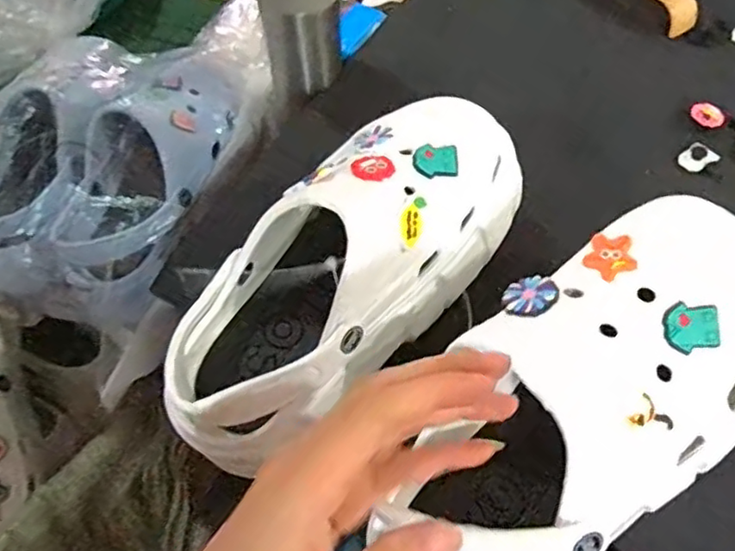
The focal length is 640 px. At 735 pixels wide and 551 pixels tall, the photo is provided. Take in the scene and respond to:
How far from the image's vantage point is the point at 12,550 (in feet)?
1.661

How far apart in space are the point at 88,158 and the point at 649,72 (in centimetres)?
45.3

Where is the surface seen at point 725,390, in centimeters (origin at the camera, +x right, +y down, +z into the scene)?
(16.2, 5.2, 28.7)

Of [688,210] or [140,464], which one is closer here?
[688,210]

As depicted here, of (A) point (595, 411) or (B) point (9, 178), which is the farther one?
(B) point (9, 178)

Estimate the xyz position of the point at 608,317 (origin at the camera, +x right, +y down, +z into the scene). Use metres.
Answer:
(0.111, 0.019, 0.293)

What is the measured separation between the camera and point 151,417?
56.8 cm

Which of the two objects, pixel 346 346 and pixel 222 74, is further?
pixel 222 74

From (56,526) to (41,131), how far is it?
0.321m

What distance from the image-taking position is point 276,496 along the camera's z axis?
224 mm

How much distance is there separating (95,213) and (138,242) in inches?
2.29

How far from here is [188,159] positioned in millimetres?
541

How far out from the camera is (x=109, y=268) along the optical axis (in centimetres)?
49.6

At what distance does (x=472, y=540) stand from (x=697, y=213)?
190mm

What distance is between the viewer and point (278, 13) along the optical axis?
485 millimetres

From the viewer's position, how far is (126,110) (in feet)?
1.725

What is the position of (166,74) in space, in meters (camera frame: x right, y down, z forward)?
(-0.174, -0.175, 0.564)

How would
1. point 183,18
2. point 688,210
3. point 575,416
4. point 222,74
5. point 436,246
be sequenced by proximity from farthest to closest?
1. point 183,18
2. point 222,74
3. point 436,246
4. point 688,210
5. point 575,416

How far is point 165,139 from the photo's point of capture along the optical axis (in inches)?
21.10

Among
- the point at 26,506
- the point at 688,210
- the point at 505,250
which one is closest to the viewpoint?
the point at 688,210

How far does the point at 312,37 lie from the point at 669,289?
13.66 inches

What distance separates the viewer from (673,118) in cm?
47.6

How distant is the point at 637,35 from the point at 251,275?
38.3 cm
